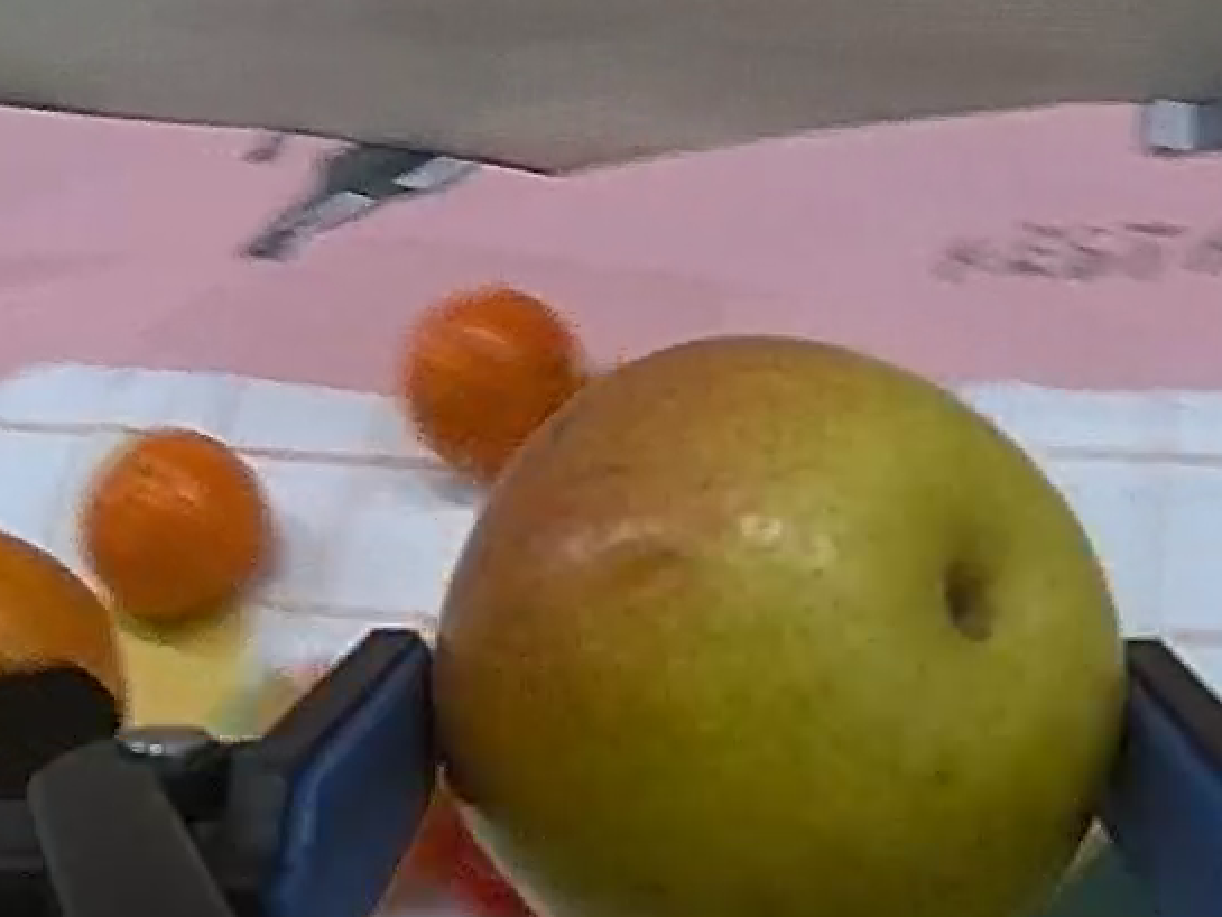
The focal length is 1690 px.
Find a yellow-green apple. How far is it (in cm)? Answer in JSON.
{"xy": [776, 649], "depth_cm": 11.8}
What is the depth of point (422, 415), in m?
0.397
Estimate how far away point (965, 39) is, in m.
0.481
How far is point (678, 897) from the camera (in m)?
0.120
